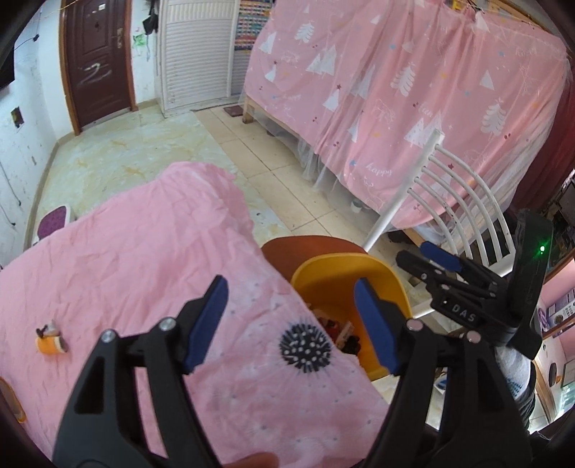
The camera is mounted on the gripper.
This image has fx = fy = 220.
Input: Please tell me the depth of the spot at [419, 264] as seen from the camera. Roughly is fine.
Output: 18 cm or so.
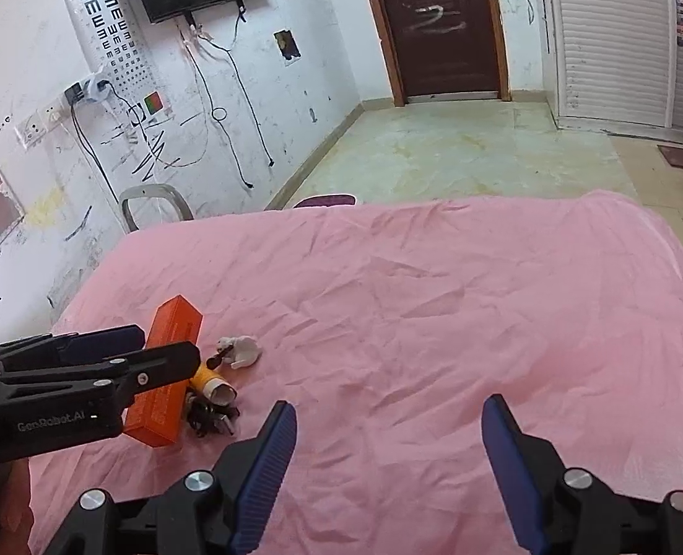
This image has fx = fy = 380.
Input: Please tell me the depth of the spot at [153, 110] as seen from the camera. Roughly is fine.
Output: 119 cm or so.
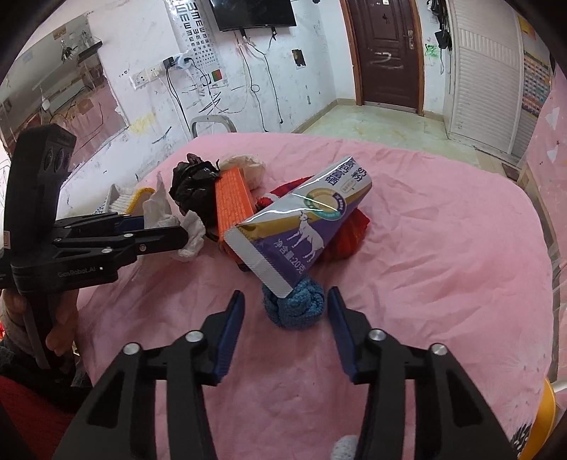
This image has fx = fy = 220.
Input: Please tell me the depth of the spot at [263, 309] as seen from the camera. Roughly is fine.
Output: 13 cm or so.
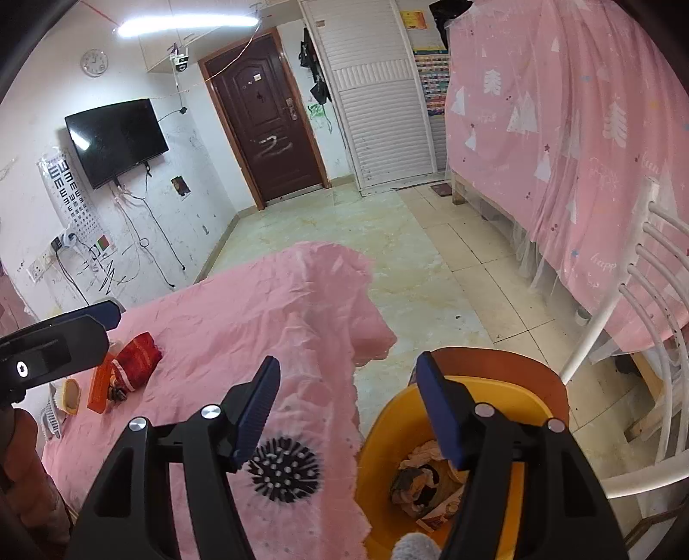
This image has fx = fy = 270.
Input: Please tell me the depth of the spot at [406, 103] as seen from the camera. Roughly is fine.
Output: 180 cm or so.
